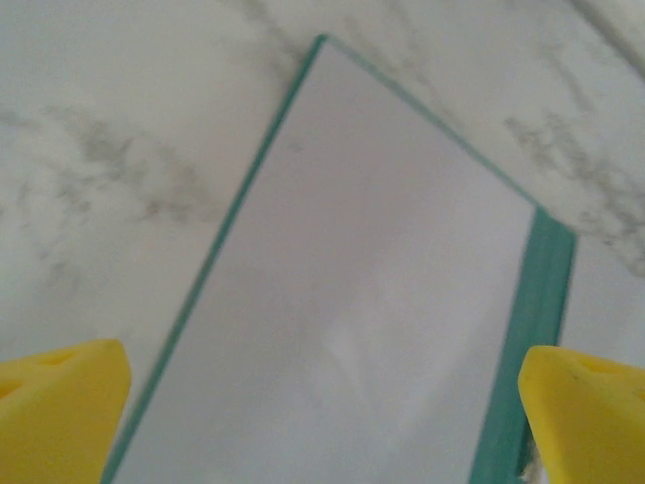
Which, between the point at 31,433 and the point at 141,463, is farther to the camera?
the point at 141,463

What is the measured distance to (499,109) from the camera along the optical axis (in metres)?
0.317

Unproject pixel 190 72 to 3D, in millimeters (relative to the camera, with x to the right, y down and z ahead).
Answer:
(-69, -90, 209)

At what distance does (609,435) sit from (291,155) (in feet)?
0.639

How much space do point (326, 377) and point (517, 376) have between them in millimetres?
161

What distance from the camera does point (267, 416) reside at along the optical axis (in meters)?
0.206

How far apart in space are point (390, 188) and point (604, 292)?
0.245 meters

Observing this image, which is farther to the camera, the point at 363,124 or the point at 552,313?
the point at 552,313

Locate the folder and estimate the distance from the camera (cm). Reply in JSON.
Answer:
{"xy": [539, 292], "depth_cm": 31.3}

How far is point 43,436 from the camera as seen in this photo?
0.221 feet

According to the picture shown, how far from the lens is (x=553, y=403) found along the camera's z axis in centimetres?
8.1

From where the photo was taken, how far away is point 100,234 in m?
0.182

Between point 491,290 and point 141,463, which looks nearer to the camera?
point 141,463

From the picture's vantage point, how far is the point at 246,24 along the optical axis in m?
0.226

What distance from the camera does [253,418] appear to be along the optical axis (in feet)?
0.666

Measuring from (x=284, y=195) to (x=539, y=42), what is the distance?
0.969ft

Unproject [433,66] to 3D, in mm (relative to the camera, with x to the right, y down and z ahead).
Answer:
(83, -129, 290)

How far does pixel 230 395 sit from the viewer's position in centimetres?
19.9
